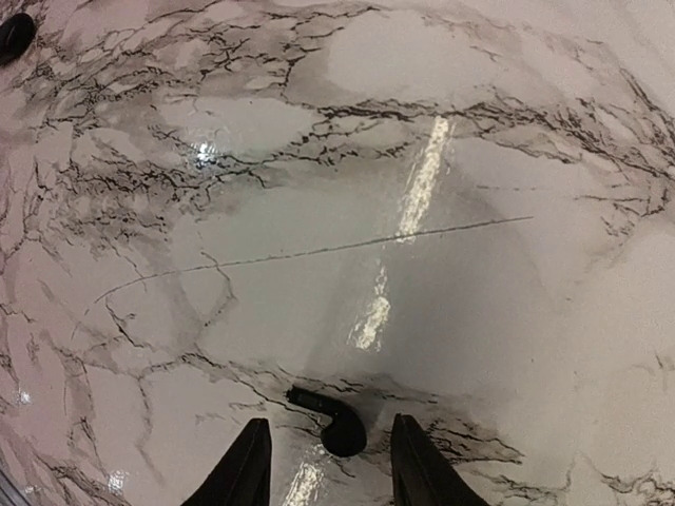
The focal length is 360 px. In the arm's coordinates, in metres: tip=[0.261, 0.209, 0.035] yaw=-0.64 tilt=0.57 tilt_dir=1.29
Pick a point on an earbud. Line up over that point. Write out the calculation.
Earbud: at (343, 436)
Going straight down, the gripper lands at: (348, 405)
Gap right in the picture ≈ -0.001 m
Gap up in the picture ≈ -0.012 m
Picture right, in the arm's axes = (cos(yaw), sin(yaw)) = (cos(-0.64), sin(-0.64)) = (0.802, -0.597)
Picture up, in the arm's axes = (-sin(yaw), cos(yaw)) = (0.597, 0.802)
Move = gap right * picture right + gap up * picture up = -0.001 * (0.802, -0.597) + (-0.012) * (0.597, 0.802) = (-0.008, -0.009) m
Target = tip + move = (0.261, 0.209) + (-0.008, -0.009) = (0.253, 0.200) m
Length of the move = sqrt((-0.008)^2 + (-0.009)^2) = 0.012 m
Lined up before the move (within 0.02 m)? 0.012 < 0.02, so yes
